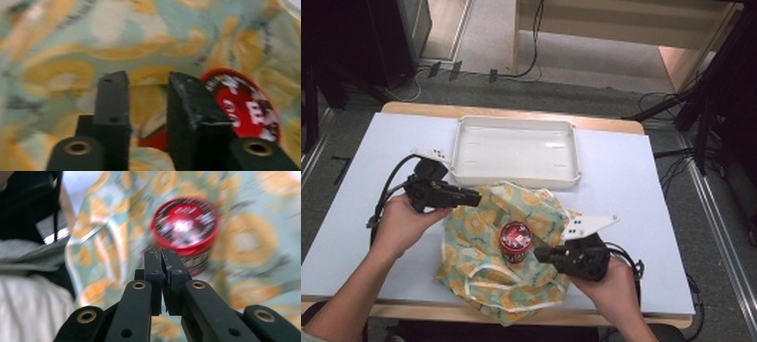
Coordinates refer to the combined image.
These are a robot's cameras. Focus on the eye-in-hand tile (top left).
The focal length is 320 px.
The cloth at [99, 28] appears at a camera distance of 187mm.
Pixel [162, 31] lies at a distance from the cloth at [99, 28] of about 40mm.
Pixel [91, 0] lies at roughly 189mm from the camera.
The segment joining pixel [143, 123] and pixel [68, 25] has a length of 94mm.
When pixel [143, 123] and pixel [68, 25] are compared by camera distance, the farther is pixel [143, 123].
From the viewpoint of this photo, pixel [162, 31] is 201mm away.
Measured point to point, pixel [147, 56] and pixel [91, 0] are 49mm apart.
